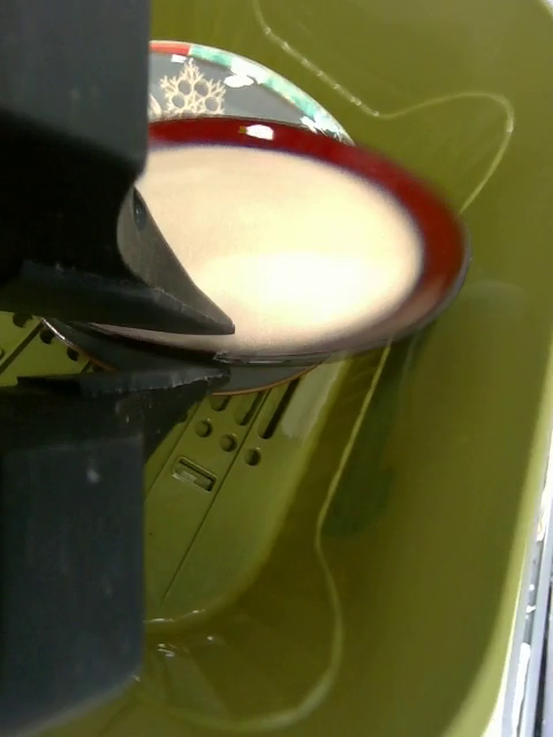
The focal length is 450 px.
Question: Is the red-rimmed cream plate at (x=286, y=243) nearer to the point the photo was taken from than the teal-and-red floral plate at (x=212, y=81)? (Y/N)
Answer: Y

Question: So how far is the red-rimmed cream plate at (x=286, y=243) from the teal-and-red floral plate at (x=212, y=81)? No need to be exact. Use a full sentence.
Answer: The vector from the red-rimmed cream plate at (x=286, y=243) to the teal-and-red floral plate at (x=212, y=81) has a length of 16 centimeters.

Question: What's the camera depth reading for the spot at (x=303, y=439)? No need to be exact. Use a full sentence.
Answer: The picture puts the spot at (x=303, y=439) at a depth of 26 centimeters.

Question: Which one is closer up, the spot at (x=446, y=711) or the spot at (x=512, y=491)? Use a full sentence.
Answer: Comparing the spot at (x=446, y=711) with the spot at (x=512, y=491), the nearer to the camera is the spot at (x=446, y=711).

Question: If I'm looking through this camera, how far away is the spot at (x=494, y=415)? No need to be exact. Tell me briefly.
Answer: The depth of the spot at (x=494, y=415) is 16 centimeters.

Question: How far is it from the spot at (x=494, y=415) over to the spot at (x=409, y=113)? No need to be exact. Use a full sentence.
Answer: The straight-line distance between the spot at (x=494, y=415) and the spot at (x=409, y=113) is 24 centimeters.

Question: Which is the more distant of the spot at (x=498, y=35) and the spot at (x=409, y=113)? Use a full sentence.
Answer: For the spot at (x=498, y=35) versus the spot at (x=409, y=113), the deeper object is the spot at (x=409, y=113).

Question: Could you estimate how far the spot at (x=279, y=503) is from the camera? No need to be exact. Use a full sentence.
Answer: Along the camera's viewing axis, the spot at (x=279, y=503) is 24 centimeters out.

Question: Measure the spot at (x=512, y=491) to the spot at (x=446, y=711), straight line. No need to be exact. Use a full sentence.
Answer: The vector from the spot at (x=512, y=491) to the spot at (x=446, y=711) has a length of 6 centimeters.

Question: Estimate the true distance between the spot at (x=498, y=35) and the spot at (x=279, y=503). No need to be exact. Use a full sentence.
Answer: distance from the spot at (x=498, y=35) to the spot at (x=279, y=503) is roughly 28 centimeters

